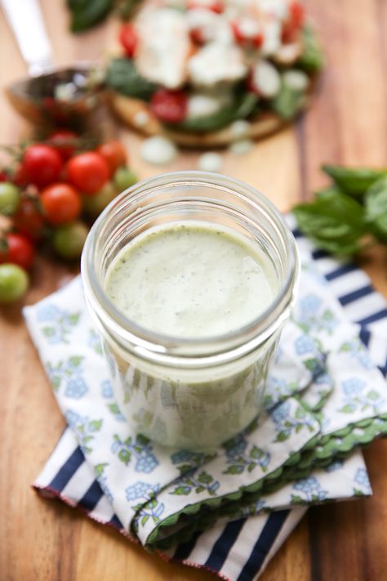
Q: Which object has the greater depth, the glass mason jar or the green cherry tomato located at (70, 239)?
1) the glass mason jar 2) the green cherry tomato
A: 2)
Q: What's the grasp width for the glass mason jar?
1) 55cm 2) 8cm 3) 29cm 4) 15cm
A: 2)
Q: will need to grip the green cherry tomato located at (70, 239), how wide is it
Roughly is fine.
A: 2cm
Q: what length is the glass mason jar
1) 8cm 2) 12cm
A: 2)
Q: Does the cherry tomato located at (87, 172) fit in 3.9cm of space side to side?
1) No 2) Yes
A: 2)
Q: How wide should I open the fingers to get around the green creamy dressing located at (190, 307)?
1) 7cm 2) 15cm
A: 1)
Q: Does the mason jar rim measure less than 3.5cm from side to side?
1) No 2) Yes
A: 1)
